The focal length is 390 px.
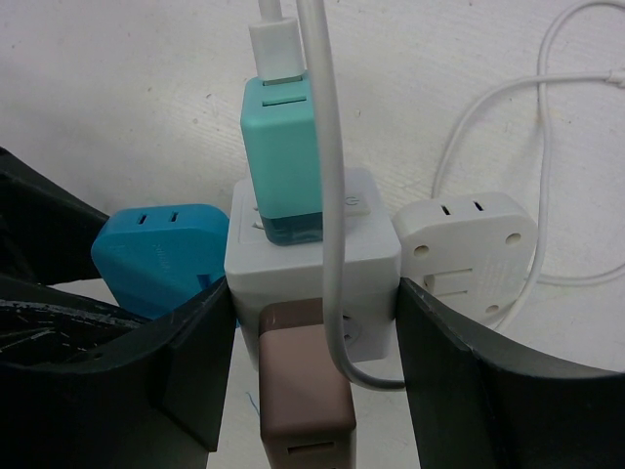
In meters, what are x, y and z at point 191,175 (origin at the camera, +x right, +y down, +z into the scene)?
(-0.086, -0.043, 0.256)

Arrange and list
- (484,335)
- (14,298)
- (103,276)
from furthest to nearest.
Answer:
1. (103,276)
2. (14,298)
3. (484,335)

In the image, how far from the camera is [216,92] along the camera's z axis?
255 millimetres

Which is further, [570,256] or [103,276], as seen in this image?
[570,256]

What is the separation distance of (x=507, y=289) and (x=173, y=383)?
131 mm

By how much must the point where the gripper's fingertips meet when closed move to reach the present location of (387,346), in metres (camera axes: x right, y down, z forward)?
(0.027, 0.023, 0.000)

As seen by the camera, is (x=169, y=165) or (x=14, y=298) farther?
(x=169, y=165)

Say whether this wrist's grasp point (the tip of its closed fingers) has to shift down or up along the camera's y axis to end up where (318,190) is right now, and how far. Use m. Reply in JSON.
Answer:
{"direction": "up", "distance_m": 0.033}

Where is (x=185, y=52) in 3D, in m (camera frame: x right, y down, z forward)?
(-0.092, -0.128, 0.259)

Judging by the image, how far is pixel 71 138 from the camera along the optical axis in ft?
0.891

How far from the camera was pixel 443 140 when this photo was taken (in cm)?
23.0

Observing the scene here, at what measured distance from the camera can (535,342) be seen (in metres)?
0.218

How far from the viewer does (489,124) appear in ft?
0.740

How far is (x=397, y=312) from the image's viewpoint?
14.1cm

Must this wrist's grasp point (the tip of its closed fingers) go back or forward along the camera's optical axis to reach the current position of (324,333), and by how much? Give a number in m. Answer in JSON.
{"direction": "back", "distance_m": 0.027}

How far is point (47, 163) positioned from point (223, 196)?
0.138m

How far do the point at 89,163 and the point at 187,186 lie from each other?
0.256 ft

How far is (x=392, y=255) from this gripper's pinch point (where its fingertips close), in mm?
38

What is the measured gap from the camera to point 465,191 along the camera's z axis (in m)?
0.227

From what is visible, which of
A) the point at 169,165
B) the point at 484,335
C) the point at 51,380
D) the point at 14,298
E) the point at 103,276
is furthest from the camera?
the point at 169,165

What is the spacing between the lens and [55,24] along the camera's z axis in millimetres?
277

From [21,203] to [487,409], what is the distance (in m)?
0.176

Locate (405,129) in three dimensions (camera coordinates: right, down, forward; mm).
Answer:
(52, -68, 234)

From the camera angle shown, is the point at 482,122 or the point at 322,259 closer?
the point at 322,259

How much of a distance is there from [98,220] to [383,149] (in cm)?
15.9

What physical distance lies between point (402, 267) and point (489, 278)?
37 millimetres

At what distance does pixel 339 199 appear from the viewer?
4.12 inches
